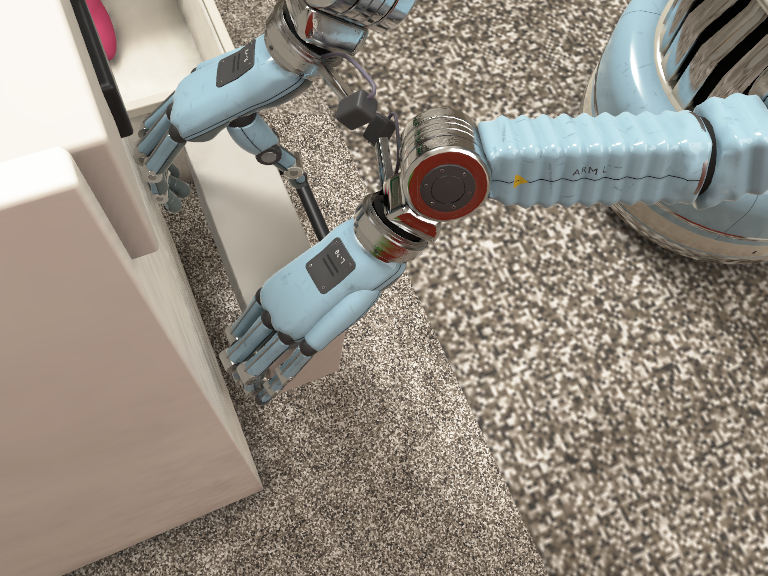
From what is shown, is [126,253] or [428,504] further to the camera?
[428,504]

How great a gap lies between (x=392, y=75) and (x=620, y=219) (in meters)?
0.473

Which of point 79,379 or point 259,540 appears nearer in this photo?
point 79,379

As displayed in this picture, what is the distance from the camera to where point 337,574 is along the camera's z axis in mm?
923

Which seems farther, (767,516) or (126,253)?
(767,516)

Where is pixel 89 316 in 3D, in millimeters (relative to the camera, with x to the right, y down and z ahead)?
(-102, 10, 238)

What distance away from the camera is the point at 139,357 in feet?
0.964

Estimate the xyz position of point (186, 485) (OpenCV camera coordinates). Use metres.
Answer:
(-0.186, 0.186, 0.649)

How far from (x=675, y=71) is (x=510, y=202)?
59.2 centimetres

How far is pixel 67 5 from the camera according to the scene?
218 mm

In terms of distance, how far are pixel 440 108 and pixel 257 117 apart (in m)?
0.156

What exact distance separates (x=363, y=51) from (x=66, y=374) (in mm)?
1078

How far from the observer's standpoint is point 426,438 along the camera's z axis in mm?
1002

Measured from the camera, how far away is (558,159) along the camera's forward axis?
1.648 feet

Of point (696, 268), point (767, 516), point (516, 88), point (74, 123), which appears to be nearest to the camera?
point (74, 123)

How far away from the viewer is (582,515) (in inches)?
39.03

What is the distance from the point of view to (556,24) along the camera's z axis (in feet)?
4.329

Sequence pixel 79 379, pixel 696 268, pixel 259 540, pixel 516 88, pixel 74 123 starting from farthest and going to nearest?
pixel 516 88
pixel 696 268
pixel 259 540
pixel 79 379
pixel 74 123

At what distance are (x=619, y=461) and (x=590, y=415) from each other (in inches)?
3.04

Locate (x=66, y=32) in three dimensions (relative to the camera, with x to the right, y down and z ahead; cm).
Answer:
(-8.5, -6.8, 18.5)

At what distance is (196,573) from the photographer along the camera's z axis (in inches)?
35.64

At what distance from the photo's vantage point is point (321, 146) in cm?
116.0

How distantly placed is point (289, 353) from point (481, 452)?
1.501 feet
